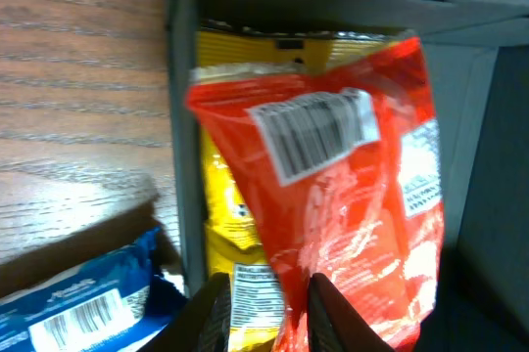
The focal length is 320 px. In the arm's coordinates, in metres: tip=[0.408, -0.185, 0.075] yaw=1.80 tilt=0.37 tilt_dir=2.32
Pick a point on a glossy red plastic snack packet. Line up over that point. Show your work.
Glossy red plastic snack packet: pixel (342, 215)
Spot straight below the gripper: (229, 226)
Error right in the picture ≈ 0.025 m
Error up in the picture ≈ 0.021 m
Picture right, in the arm's axes = (cos(yaw), sin(yaw)) = (cos(1.80), sin(1.80)) = (-0.227, 0.974)
Picture up, in the arm's axes = (-sin(yaw), cos(yaw)) = (-0.974, -0.227)
Move = error right · picture right + error up · picture up = 0.025 · (-0.227, 0.974) + 0.021 · (-0.974, -0.227) = (-0.026, 0.020) m
Goal = tip + move = (0.408, -0.185) + (-0.026, 0.020) = (0.382, -0.165) m
Distance to move = √((-0.026)² + 0.020²) = 0.033 m
Lined up before the move (within 0.02 m)? 0.033 ≥ 0.02, so no
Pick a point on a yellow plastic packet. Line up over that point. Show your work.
Yellow plastic packet: pixel (219, 206)
Spot straight below the gripper: (229, 226)
Error right in the picture ≈ -0.004 m
Error up in the picture ≈ 0.010 m
Picture right, in the arm's axes = (cos(yaw), sin(yaw)) = (cos(1.80), sin(1.80)) = (-0.227, 0.974)
Picture up, in the arm's axes = (-sin(yaw), cos(yaw)) = (-0.974, -0.227)
Move = error right · picture right + error up · picture up = -0.004 · (-0.227, 0.974) + 0.010 · (-0.974, -0.227) = (-0.009, -0.006) m
Goal = tip + move = (0.408, -0.185) + (-0.009, -0.006) = (0.399, -0.191) m
Distance to move = √((-0.009)² + (-0.006)²) = 0.011 m
Lined up before the move (within 0.02 m)? 0.011 < 0.02, so yes
